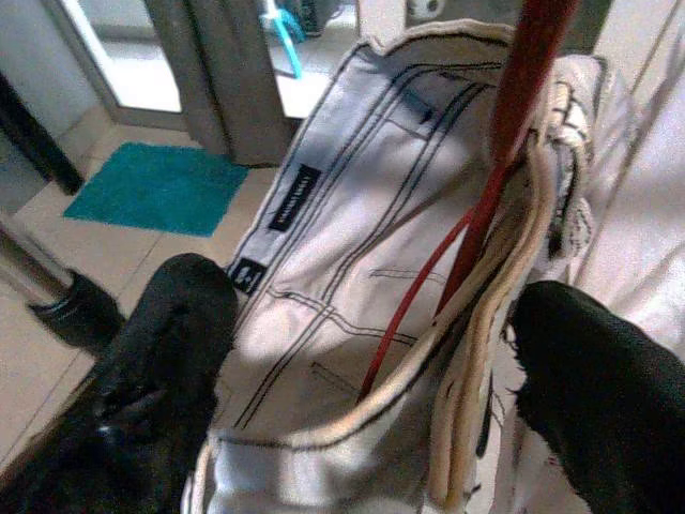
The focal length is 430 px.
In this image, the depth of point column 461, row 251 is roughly 9.5 centimetres.
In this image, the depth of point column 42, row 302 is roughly 20.1 centimetres.
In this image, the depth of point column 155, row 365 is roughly 6.6 centimetres.
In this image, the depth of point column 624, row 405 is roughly 6.5 centimetres.
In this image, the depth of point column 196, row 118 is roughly 101.0 centimetres.
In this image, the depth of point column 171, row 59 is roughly 92.7 centimetres.
